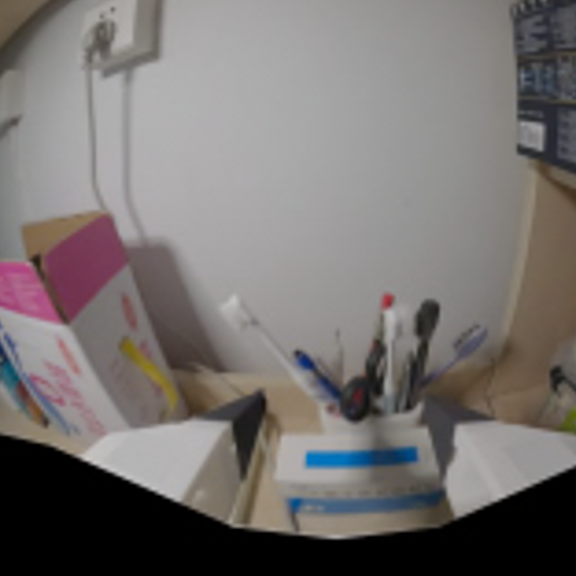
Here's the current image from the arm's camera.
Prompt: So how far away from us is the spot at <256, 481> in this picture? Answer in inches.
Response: About 11.9 inches from the camera.

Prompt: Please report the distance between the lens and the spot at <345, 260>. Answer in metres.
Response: The spot at <345, 260> sits about 0.357 metres away.

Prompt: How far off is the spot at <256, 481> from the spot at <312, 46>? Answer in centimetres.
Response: Roughly 45.2 centimetres.

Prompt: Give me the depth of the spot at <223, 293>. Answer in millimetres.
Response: Its depth is about 402 millimetres.

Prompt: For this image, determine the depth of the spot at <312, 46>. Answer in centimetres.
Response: Looks like 24.9 centimetres.

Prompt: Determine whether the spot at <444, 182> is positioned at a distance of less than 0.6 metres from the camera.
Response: Yep

